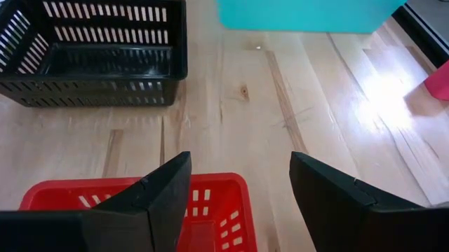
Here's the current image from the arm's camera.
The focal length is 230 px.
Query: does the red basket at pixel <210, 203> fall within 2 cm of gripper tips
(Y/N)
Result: N
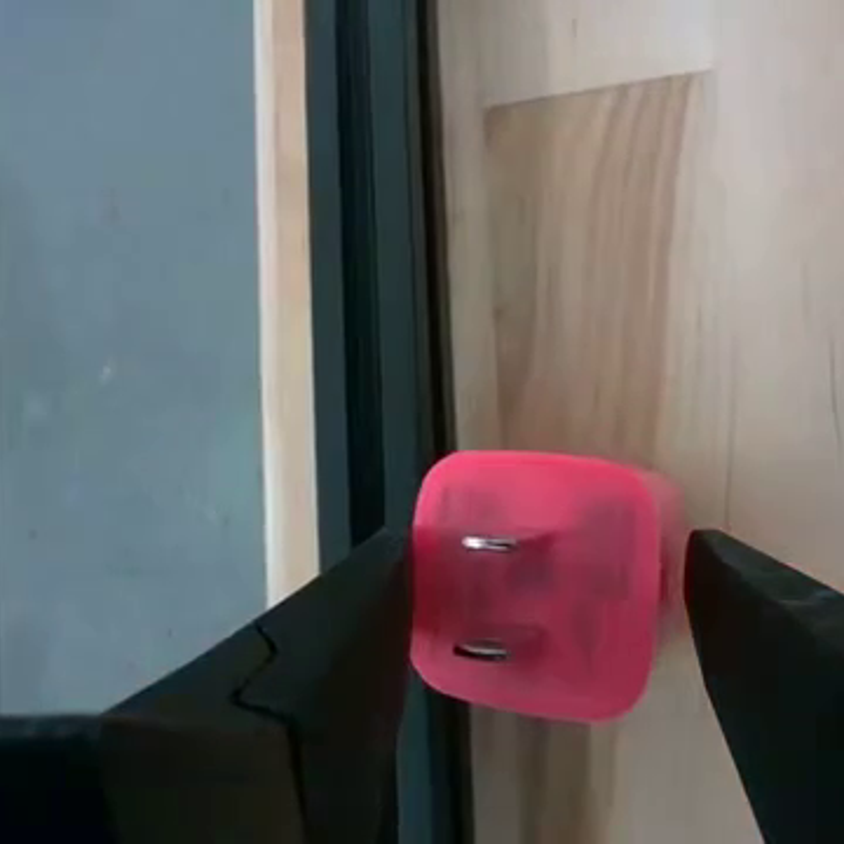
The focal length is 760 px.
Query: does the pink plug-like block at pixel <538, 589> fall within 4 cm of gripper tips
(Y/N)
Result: Y
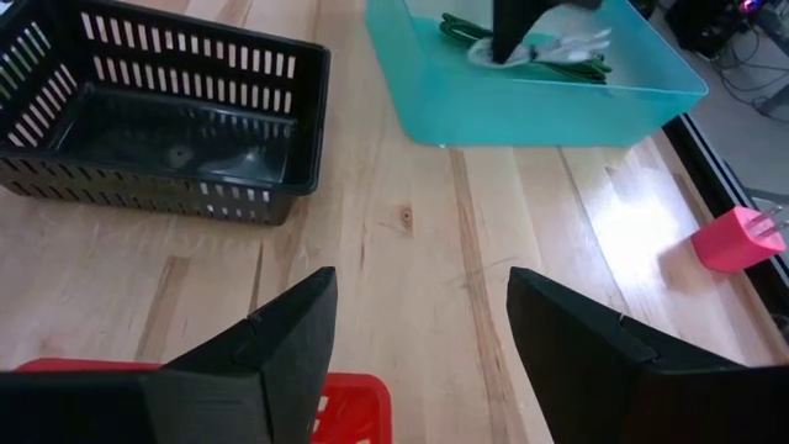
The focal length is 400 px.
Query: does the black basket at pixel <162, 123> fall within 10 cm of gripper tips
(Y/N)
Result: N
